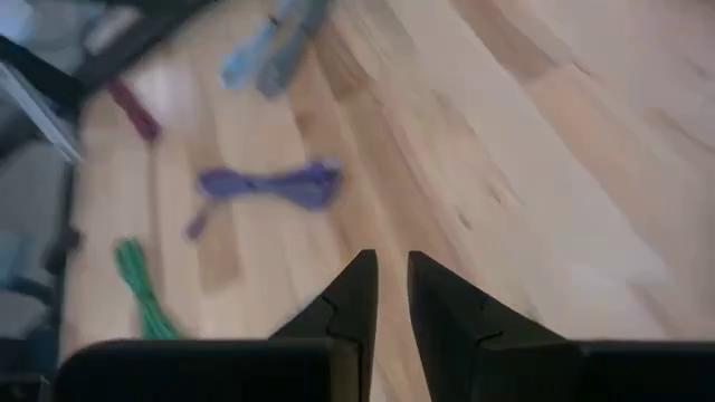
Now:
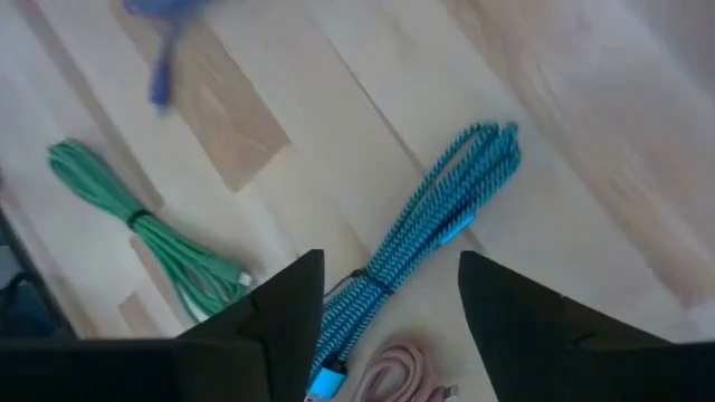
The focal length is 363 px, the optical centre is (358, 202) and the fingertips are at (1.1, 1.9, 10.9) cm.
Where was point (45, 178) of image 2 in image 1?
[107, 258]
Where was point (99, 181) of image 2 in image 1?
[136, 268]
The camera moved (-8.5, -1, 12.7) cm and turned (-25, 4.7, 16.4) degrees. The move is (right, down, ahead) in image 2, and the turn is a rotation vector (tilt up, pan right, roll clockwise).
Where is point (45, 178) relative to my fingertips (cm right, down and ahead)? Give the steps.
In image 1: (107, 258)
Lens distortion: small
With the camera's turn undone = (107, 258) rotated by (25, -4.7, -16.4) degrees = (69, 175)
Parallax in x = 69 - 45 = 24 px
Pixels from centre = 69 - 358 = -289 px
Depth = (focal length * move right - pixels from centre * move ahead) / parallax = (363 * (-8.5) - (-289) * 12.7) / 24 = (-3085.5 - (-3670.3)) / 24 = 584.8 / 24 = 24.4 cm
Right of the camera ≈ -21.3 cm
Down from the camera ≈ -1.7 cm
Offset = (right, down, depth) - fingertips = (-21.3, -1.7, 24.4) - (1.1, 1.9, 10.9) = (-22.4, -3.6, 13.5) cm
Is that point where the fingertips would close? no
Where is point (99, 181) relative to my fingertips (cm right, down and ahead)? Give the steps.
In image 1: (136, 268)
Lens distortion: small
With the camera's turn undone = (136, 268) rotated by (25, -4.7, -16.4) degrees = (105, 176)
Parallax in x = 105 - 99 = 6 px, too small to triangulate
Depth by eye ≈ 21.0 cm
Right of the camera = (x - centre x) * depth / focal length = (99 - 358) * 21.0 / 363 = -15.0 cm
Down from the camera = (y - centre y) * depth / focal length = (181 - 202) * 21.0 / 363 = -1.2 cm
Offset = (right, down, depth) - fingertips = (-15.0, -1.2, 21.0) - (1.1, 1.9, 10.9) = (-16.1, -3.1, 10.1) cm
Is that point where the fingertips would close? no
